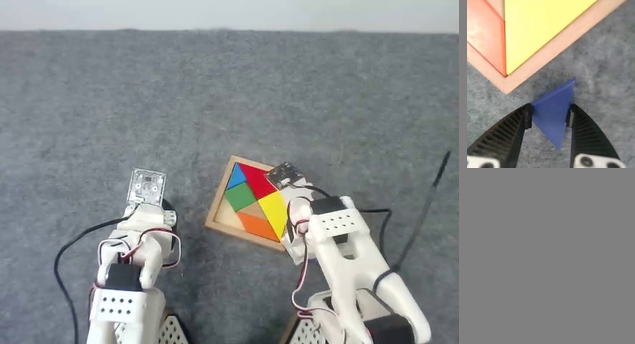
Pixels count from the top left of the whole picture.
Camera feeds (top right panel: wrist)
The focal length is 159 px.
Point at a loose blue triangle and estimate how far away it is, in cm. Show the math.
Position in the image: (555, 99)
Opposite edges: (531, 105), (567, 113)
Apparent size = √((567 - 531)² + (113 - 105)²) = 37 px
Physical size ≈ 2.7 cm
Distance = focal length × physical size / apparent size = 159 × 2.7 / 37 = 11.6 cm
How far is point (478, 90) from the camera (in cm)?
12.4
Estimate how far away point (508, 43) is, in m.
0.096
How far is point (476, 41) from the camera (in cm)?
9.6
